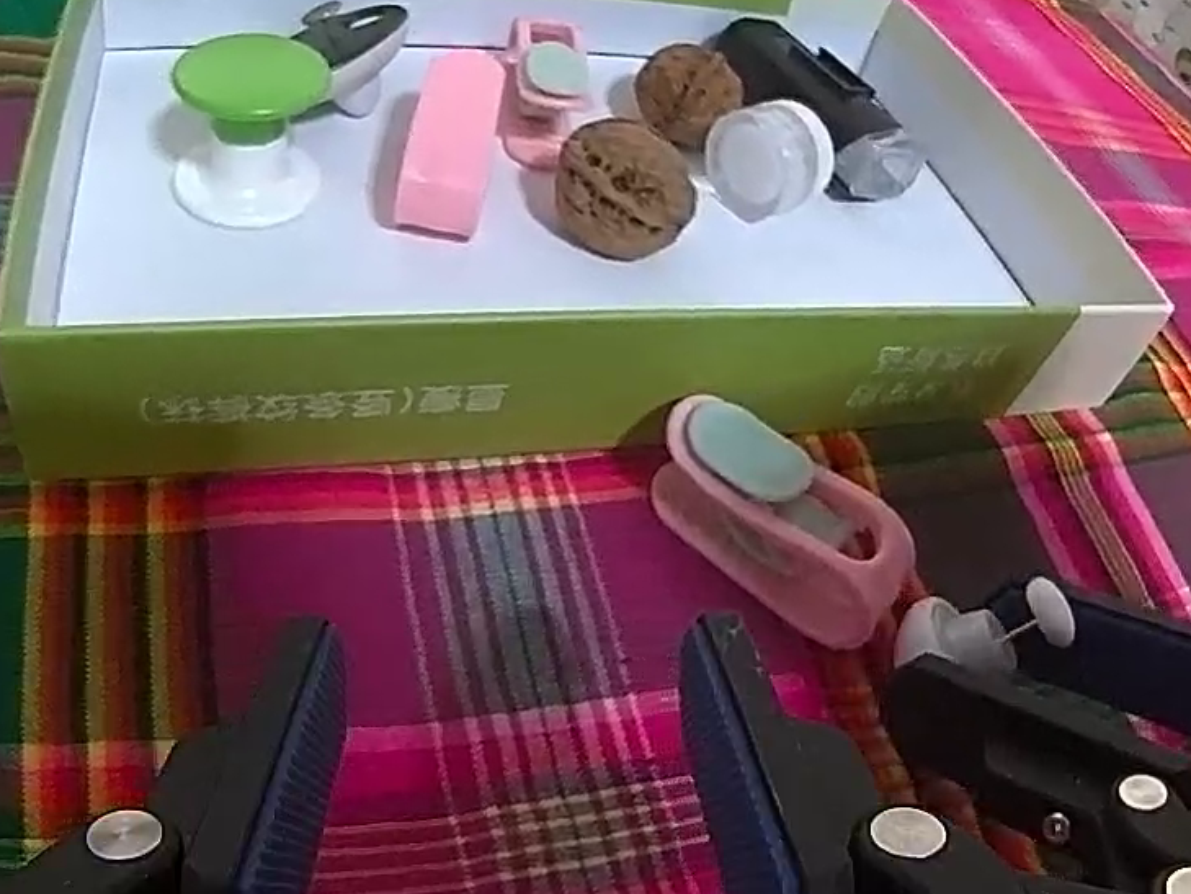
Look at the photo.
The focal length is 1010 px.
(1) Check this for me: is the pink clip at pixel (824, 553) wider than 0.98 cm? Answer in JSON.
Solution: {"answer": true}
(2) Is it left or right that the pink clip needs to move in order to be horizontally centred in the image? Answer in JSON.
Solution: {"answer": "left"}
